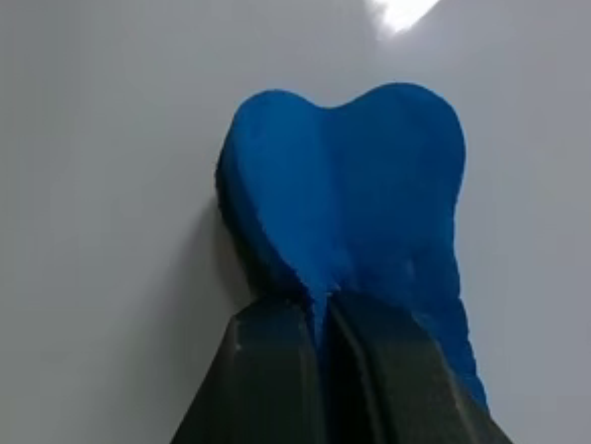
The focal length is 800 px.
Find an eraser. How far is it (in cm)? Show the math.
Location: (343, 182)
Endpoints: (246, 258), (453, 241)
Apparent size = √((453 - 246)² + (258 - 241)²) = 208 px
Physical size ≈ 2.8 cm
Distance from the camera = focal length × physical size / apparent size = 800 × 2.8 / 208 = 10.8 cm
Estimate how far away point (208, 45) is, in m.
0.137
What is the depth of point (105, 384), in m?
0.116
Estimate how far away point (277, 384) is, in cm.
7.1
